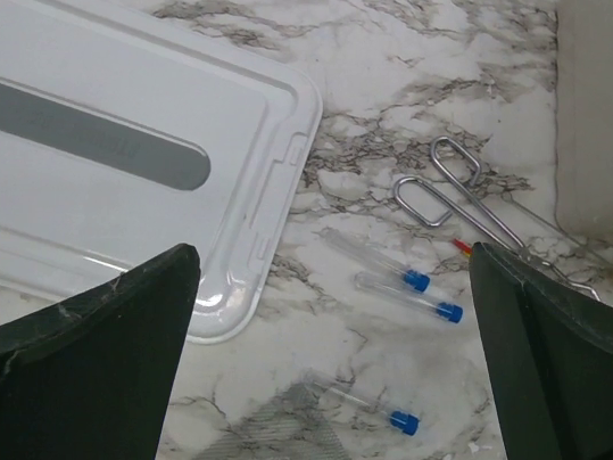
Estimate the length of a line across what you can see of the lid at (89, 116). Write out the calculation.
True size ≈ 21.2 cm
Opposite edges: (30, 292), (125, 9)
Apparent size = sqrt((125 - 30)^2 + (292 - 9)^2) = 299 px
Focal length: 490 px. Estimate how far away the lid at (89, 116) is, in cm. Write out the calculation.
Depth = focal length * true size / apparent size = 490 * 21.2 / 299 = 34.7 cm
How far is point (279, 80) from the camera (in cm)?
38.0
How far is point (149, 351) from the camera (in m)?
0.112
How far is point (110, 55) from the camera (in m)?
0.358
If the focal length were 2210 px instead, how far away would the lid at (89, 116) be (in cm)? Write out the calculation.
Depth = focal length * true size / apparent size = 2210 * 21.2 / 299 = 156.7 cm
